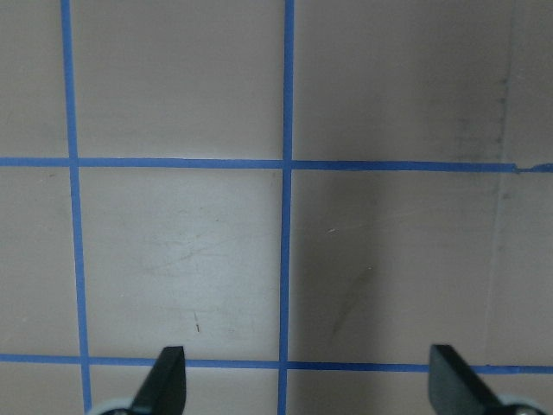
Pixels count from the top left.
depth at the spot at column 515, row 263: 45.9 centimeters
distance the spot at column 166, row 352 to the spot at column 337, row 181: 33.7 centimeters
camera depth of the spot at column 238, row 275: 46.9 centimeters
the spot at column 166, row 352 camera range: 14.0 centimeters
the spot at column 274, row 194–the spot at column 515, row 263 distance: 28.8 centimeters
